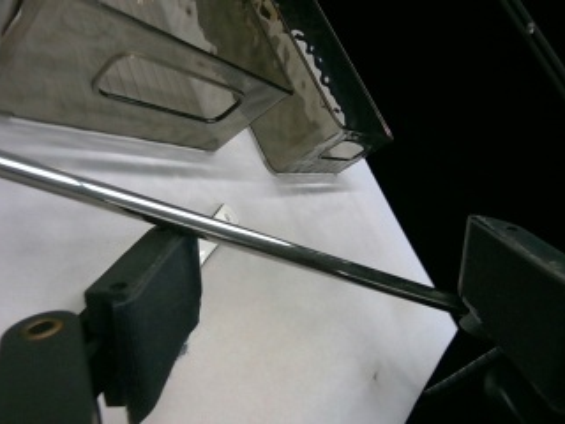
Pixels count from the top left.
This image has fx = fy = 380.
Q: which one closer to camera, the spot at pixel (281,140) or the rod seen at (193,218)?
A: the rod seen at (193,218)
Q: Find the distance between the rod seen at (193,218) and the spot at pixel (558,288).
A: 7.5 centimeters
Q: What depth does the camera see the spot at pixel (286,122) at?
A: 32.5 centimeters
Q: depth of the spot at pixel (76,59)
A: 16.1 centimeters
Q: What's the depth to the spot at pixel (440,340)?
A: 46.2 centimeters
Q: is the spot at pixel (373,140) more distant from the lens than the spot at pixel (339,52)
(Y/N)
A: N
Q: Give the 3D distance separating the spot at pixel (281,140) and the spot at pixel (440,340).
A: 32.2 centimeters
